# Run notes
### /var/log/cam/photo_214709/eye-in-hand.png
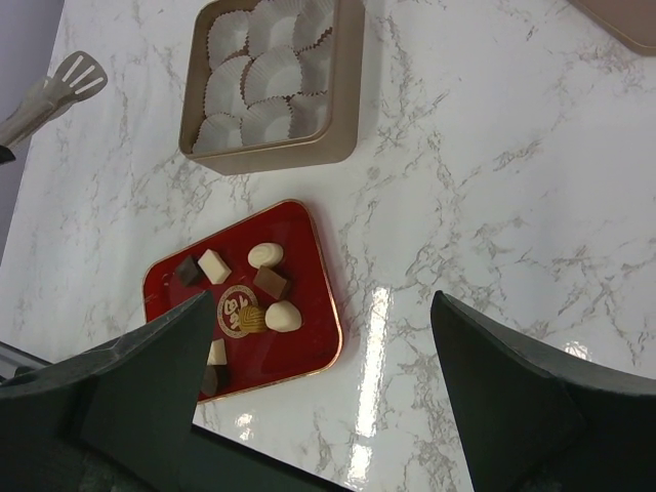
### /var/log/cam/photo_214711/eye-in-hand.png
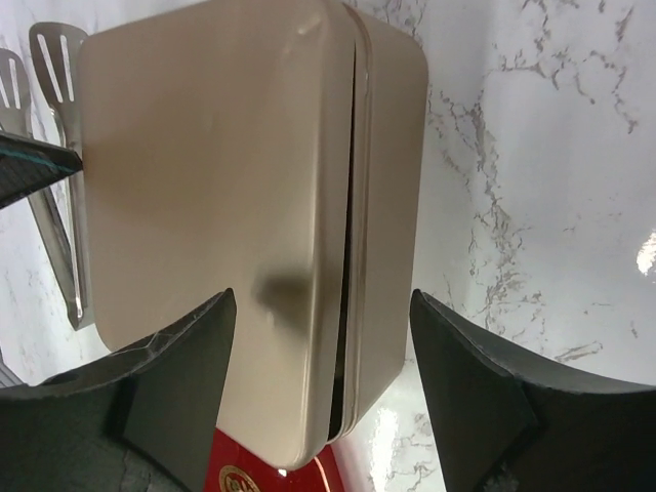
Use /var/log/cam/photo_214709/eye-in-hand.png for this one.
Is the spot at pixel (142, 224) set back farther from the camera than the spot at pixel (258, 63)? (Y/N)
Y
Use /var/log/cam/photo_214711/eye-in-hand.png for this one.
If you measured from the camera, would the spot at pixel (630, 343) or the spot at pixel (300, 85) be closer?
the spot at pixel (300, 85)
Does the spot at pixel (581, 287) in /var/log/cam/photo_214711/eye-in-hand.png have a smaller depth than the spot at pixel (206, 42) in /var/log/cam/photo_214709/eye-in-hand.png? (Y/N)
Y
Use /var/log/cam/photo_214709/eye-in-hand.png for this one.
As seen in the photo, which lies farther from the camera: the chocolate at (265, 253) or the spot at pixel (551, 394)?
the chocolate at (265, 253)
